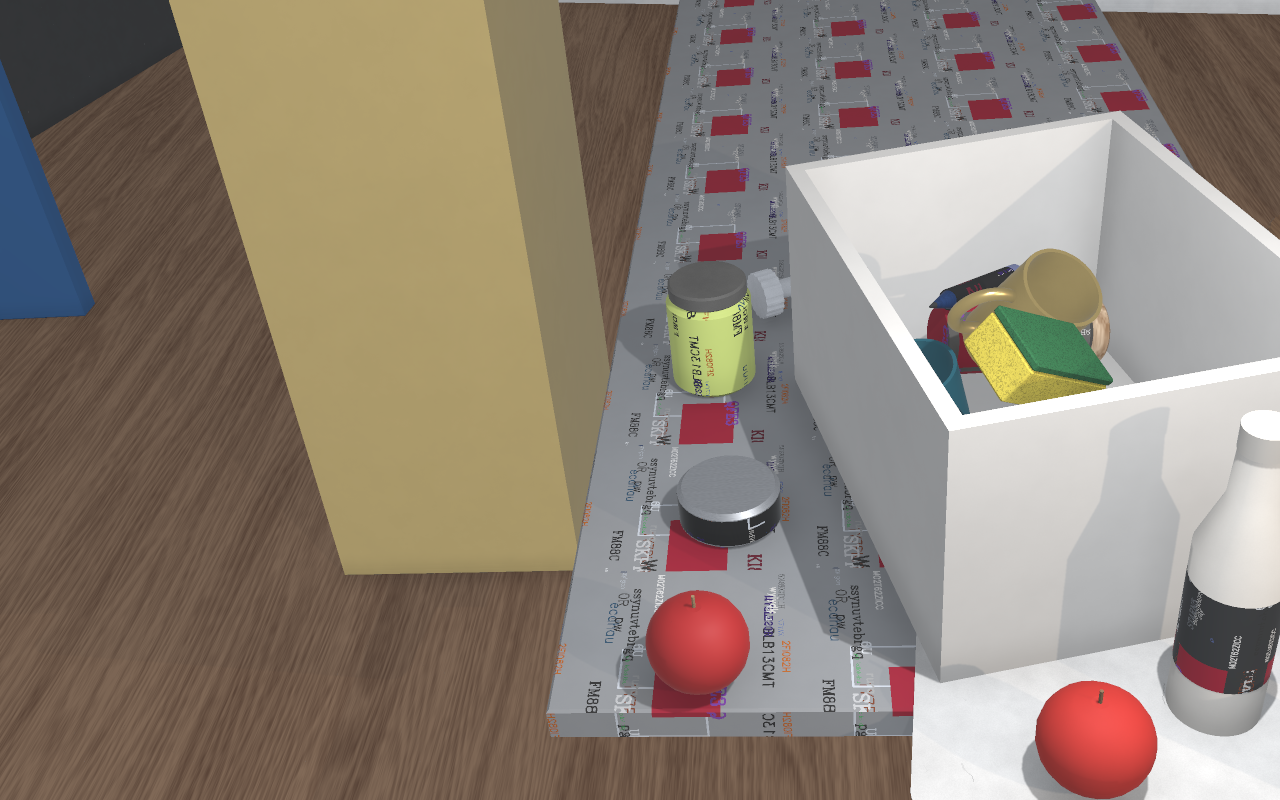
* **viewer distance to the sponge located at (1034, 357):** 0.88 m
* **the jar located at (710, 328) rearward offset from the bottle located at (1232, 593):** 0.40 m
* **est. distance the jar located at (710, 328) to the sponge located at (1034, 357):** 0.38 m
* **distance from camera to the can located at (729, 501):** 1.07 m
* **the spot at (1011, 520) observed depth:** 0.86 m
* **the spot at (378, 550)/the spot at (1219, 307) closer to camera:** The spot at (1219, 307)
